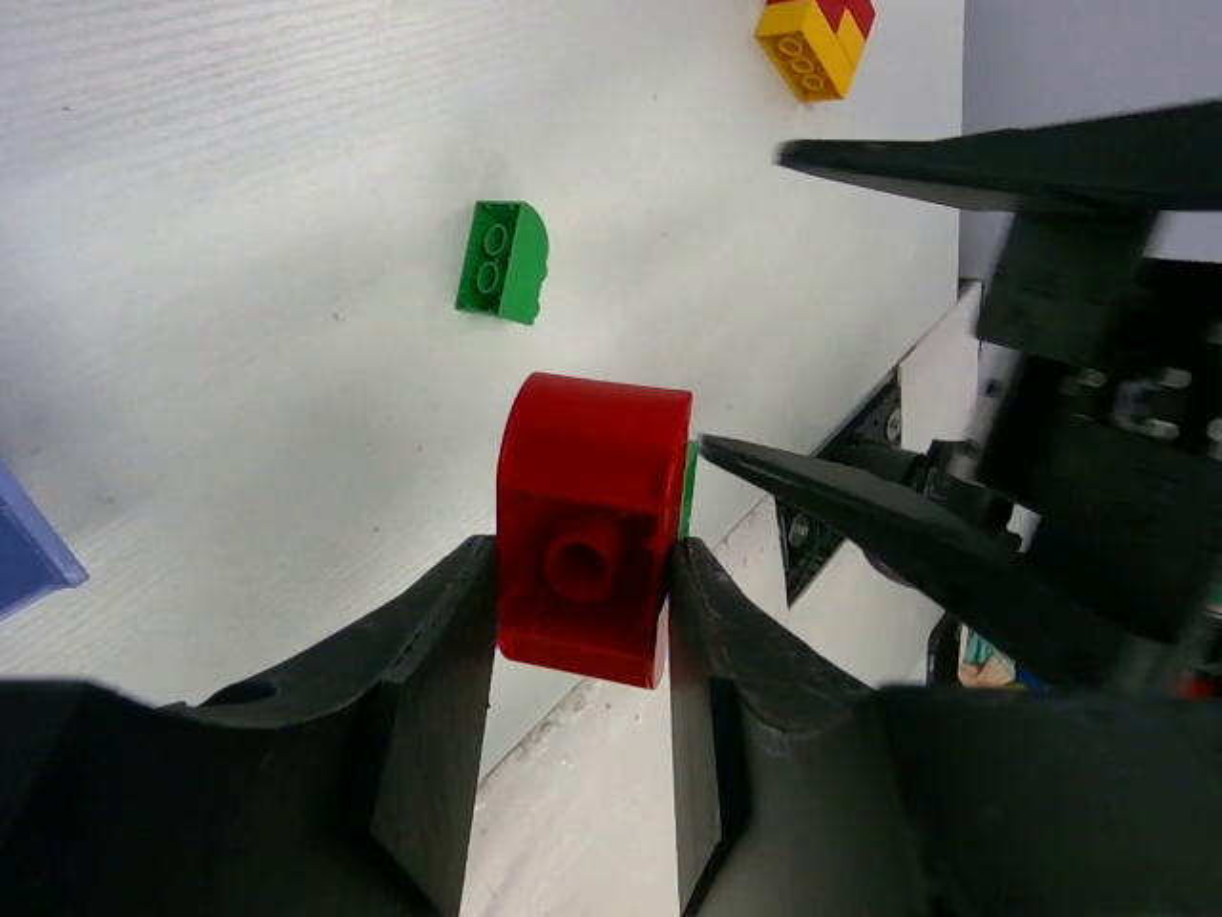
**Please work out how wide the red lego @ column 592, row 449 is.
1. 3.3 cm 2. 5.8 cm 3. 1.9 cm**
1. 3.3 cm

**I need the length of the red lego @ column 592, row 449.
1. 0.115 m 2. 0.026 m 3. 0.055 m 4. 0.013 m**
3. 0.055 m

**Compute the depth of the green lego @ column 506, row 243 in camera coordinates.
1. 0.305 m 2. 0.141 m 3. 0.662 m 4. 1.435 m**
1. 0.305 m

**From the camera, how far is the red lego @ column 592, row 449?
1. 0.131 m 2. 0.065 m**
1. 0.131 m

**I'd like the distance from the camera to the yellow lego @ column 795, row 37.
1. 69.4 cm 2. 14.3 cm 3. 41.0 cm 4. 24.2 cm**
3. 41.0 cm

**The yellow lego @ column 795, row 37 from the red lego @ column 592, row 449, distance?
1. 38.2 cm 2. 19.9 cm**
1. 38.2 cm

